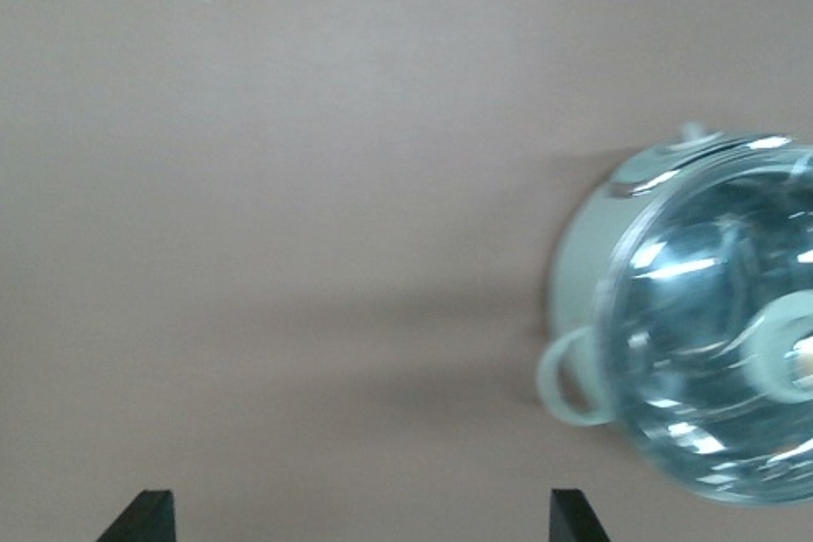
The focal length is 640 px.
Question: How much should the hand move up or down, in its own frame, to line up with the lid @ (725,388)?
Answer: Down 67 millimeters

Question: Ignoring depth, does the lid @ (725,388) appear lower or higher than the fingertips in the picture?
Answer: Higher

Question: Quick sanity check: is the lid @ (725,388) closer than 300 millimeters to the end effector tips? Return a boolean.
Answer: False

